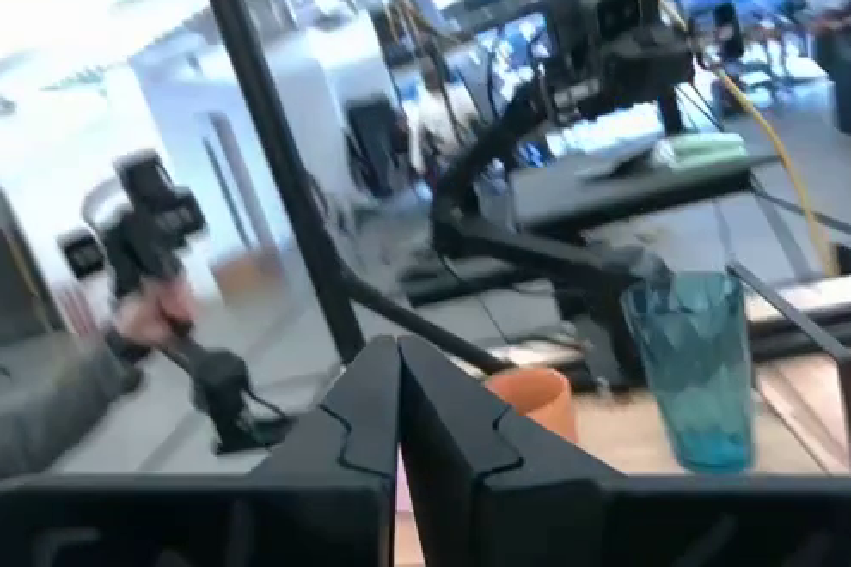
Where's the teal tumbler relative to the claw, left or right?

right

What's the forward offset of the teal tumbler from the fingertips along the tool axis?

28.4 centimetres

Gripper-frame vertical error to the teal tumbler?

16.6 centimetres down

